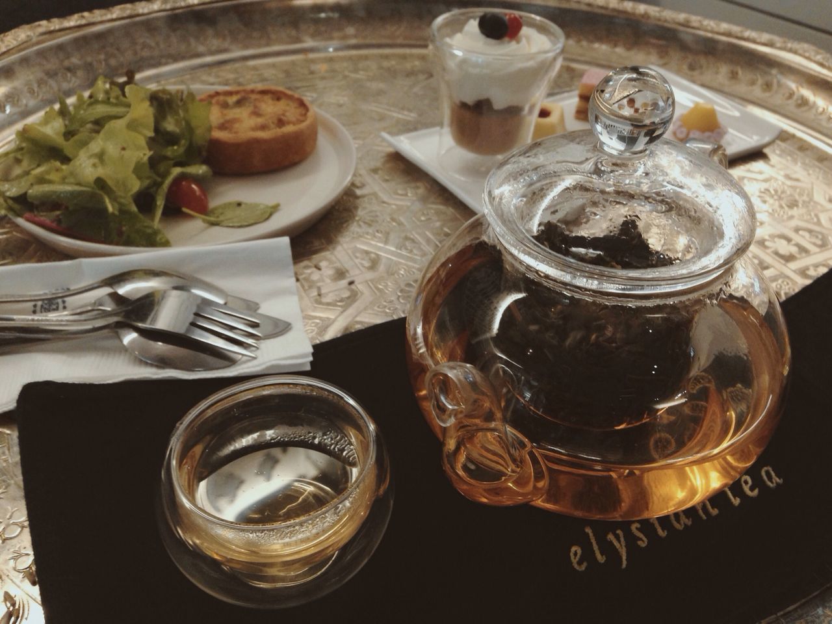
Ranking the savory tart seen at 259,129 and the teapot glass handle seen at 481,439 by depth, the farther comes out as the savory tart.
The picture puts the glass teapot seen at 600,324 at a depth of 32.4 cm.
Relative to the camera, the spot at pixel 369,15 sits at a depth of 76.6 cm.
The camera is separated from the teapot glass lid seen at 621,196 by 33.2 cm.
